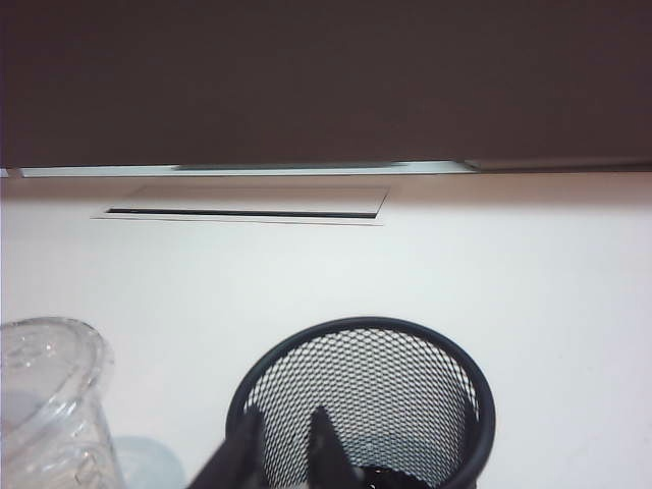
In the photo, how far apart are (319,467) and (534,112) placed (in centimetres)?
55.9

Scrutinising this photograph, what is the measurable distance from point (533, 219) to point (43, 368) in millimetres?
442

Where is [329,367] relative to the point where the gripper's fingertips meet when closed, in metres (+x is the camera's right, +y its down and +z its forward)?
(0.008, 0.017, 0.106)

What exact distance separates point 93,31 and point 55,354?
1.974 ft

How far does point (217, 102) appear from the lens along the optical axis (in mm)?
645

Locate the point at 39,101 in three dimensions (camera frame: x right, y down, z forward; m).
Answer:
(-0.457, -0.221, 0.725)

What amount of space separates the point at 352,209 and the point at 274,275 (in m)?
0.157

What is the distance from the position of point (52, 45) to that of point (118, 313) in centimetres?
47.9

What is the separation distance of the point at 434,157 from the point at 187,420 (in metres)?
0.450

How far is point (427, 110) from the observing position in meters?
0.577

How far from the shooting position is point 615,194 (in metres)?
0.510

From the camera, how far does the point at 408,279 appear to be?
1.323 feet

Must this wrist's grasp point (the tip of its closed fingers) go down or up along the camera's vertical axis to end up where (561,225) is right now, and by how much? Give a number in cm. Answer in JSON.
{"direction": "up", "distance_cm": 5.4}

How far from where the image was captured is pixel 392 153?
0.620 m

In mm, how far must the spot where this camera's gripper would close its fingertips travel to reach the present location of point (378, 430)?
128

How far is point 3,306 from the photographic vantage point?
1.447 ft

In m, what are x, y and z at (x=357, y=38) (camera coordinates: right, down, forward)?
(0.030, -0.243, 0.552)

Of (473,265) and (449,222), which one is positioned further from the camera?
(449,222)

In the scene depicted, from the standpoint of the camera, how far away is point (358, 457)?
220 mm

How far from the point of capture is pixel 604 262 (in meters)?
0.394

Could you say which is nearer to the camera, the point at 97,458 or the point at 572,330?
the point at 97,458

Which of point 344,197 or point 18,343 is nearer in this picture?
point 18,343

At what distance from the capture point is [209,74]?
0.626m

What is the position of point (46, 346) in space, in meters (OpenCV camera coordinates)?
(-0.115, 0.042, 0.187)

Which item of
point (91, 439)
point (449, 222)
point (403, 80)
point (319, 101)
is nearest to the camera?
point (91, 439)

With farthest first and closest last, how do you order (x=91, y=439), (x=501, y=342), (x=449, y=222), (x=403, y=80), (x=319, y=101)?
(x=319, y=101), (x=403, y=80), (x=449, y=222), (x=501, y=342), (x=91, y=439)

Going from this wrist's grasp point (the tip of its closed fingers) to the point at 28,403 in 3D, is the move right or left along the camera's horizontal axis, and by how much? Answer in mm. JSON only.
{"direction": "left", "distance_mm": 97}
